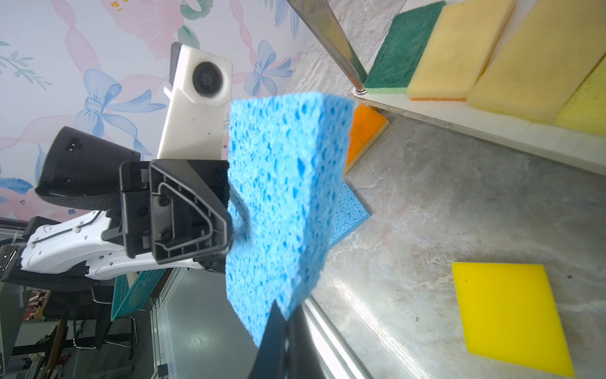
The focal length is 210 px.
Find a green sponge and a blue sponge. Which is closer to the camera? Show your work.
Green sponge: at (398, 57), depth ~ 30.4 cm
Blue sponge: at (289, 133), depth ~ 7.4 cm
Comparison: 7.4 < 30.4
Answer: blue sponge
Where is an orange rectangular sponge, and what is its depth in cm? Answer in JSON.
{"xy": [470, 24], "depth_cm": 25.0}
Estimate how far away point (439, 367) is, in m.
0.248
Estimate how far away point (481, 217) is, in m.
0.260
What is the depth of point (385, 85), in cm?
30.9
